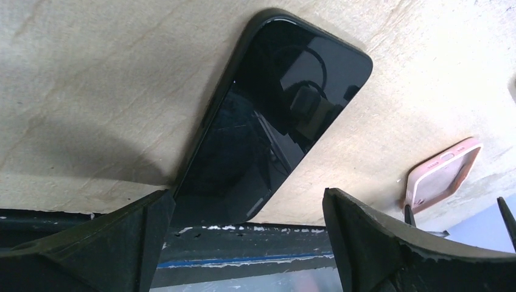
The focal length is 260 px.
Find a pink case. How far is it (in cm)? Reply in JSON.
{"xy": [434, 184], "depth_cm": 32.4}
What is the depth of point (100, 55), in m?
0.09
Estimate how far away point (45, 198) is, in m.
0.13
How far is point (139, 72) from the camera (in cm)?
9.8
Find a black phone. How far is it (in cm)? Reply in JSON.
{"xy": [296, 74], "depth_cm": 11.6}
